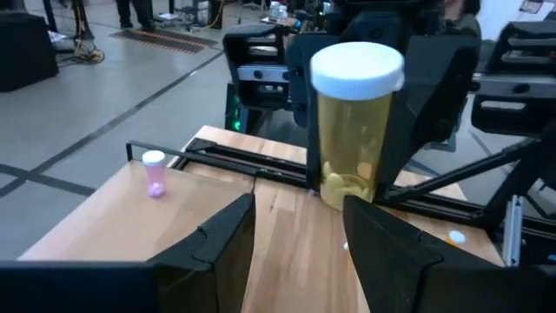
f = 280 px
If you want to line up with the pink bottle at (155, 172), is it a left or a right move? Left.
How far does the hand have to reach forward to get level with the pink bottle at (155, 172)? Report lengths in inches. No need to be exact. 9in.
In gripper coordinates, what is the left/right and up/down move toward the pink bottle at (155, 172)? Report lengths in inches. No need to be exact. Left 7in, down 3in.
